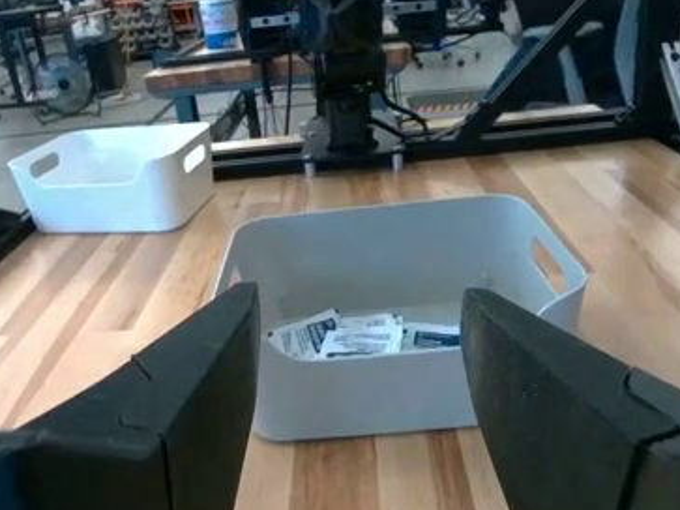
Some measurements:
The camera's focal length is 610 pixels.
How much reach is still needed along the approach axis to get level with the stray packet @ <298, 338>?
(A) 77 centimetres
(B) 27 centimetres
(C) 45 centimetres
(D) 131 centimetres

(B) 27 centimetres

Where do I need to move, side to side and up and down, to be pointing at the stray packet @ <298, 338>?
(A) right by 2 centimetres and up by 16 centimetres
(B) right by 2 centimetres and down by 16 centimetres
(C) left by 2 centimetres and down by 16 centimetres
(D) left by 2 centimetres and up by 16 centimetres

(C) left by 2 centimetres and down by 16 centimetres

